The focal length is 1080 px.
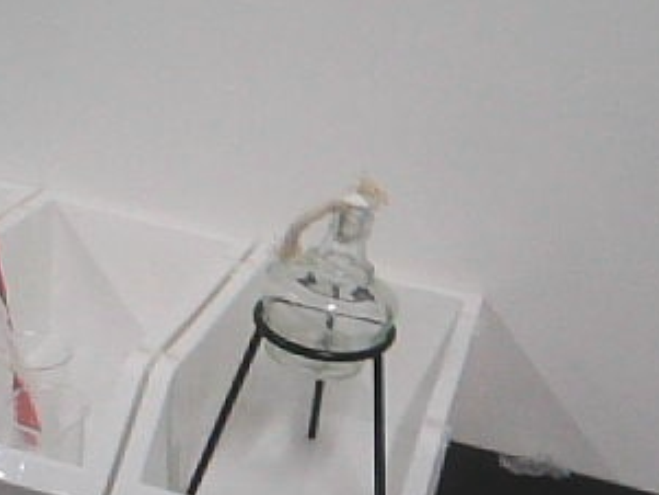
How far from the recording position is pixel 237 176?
0.729 m

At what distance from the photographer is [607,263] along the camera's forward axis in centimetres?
69.0

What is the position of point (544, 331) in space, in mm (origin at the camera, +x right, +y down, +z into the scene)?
(143, 57, 716)

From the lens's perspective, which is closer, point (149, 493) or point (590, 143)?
point (149, 493)

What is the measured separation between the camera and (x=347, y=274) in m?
0.596

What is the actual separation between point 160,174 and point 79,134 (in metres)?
0.062

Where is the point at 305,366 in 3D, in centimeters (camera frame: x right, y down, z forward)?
(-1.3, 6.6, 59.0)

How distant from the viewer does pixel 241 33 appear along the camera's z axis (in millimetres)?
695

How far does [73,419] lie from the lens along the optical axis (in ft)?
2.197

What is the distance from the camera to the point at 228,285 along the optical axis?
68.8cm

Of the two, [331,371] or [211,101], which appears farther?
[211,101]

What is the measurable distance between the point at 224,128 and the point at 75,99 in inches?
4.15

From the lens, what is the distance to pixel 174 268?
2.466ft

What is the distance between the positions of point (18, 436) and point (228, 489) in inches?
5.22

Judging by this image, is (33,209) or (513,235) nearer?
(513,235)

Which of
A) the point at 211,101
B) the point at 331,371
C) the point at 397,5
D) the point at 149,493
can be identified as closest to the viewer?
the point at 149,493

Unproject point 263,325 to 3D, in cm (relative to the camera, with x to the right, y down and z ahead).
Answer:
(-3.7, 4.4, 60.4)

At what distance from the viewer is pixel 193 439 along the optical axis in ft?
2.055

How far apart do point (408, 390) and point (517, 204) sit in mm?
140

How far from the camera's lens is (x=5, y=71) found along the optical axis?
74.2cm

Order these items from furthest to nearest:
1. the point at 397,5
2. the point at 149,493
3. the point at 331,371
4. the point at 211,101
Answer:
the point at 211,101 → the point at 397,5 → the point at 331,371 → the point at 149,493

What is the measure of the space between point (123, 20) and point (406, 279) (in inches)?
9.85

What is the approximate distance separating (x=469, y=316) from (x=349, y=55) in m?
0.184
